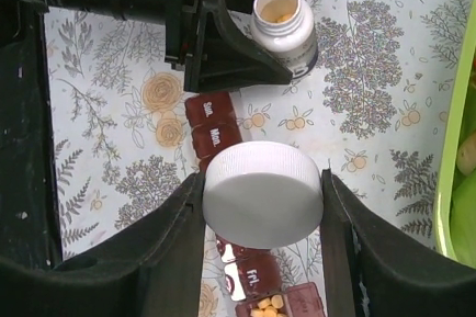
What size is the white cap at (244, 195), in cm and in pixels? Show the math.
Physical span ≈ 3.5 cm
Edge pixels: (203, 195), (321, 195)
Apparent span = 321 - 203 = 118 px
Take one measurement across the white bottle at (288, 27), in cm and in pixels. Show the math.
Physical span ≈ 4.4 cm
Edge pixels: (267, 49), (309, 7)
Apparent span = √((309 - 267)² + (49 - 7)²) = 59 px
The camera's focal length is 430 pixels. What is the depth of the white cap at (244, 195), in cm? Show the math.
Distance = focal length × physical span / apparent span = 430 × 3.5 / 118 = 12.8 cm
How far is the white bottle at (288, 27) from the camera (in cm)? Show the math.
Distance = focal length × physical span / apparent span = 430 × 4.4 / 59 = 32.1 cm
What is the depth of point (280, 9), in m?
0.33
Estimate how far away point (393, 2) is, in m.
0.39
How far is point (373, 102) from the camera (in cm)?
36.8
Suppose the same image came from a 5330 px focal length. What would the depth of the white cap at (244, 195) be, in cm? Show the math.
Distance = focal length × physical span / apparent span = 5330 × 3.5 / 118 = 158.1 cm
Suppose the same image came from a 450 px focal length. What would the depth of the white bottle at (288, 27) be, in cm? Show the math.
Distance = focal length × physical span / apparent span = 450 × 4.4 / 59 = 33.6 cm
